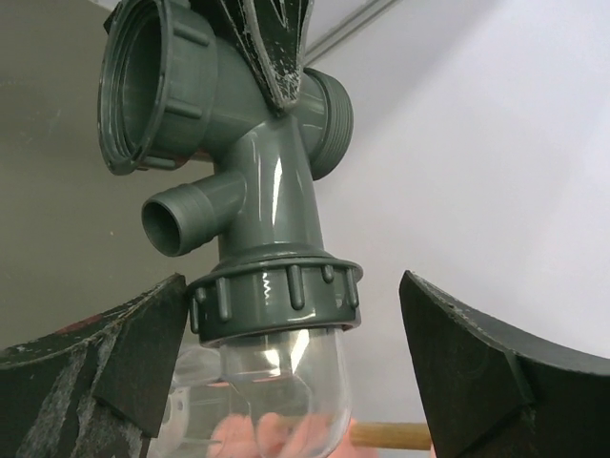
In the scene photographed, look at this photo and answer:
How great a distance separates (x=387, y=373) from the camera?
2.401 ft

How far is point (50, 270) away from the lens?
463mm

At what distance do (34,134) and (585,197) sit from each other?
79.7cm

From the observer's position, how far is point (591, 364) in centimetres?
6.8

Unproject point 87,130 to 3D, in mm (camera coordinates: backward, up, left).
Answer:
(-552, 152, 325)

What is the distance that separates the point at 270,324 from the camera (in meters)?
0.117

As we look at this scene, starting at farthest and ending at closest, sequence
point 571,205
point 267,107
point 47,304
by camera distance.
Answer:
point 571,205 → point 47,304 → point 267,107

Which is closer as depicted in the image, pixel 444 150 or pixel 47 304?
pixel 47 304

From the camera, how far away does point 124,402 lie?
0.307ft

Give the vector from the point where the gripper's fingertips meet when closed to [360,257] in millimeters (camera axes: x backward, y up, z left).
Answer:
(-642, -32, -122)

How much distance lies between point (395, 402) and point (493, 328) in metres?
0.706

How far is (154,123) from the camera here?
11.9cm

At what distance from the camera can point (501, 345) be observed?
0.081 m

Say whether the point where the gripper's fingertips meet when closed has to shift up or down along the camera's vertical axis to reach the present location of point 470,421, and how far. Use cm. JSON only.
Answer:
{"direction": "down", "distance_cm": 2.6}

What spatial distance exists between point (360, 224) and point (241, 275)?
0.688 m

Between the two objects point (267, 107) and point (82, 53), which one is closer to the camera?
point (267, 107)

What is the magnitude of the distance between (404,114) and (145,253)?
55.5 cm

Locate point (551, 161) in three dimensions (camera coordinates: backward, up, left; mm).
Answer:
(-593, 113, -396)

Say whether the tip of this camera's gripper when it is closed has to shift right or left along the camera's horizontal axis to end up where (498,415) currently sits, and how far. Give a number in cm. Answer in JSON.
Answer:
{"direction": "right", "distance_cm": 4.4}

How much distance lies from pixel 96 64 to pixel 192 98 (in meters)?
0.603

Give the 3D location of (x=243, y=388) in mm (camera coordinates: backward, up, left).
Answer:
(-129, -54, 21)

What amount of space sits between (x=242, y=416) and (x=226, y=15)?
0.146 metres

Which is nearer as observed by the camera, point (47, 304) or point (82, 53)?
point (47, 304)

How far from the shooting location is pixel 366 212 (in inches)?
31.17

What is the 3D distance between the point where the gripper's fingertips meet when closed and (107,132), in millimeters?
98

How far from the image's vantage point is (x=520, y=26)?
2.088ft

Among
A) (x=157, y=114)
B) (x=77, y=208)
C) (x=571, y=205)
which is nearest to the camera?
(x=157, y=114)
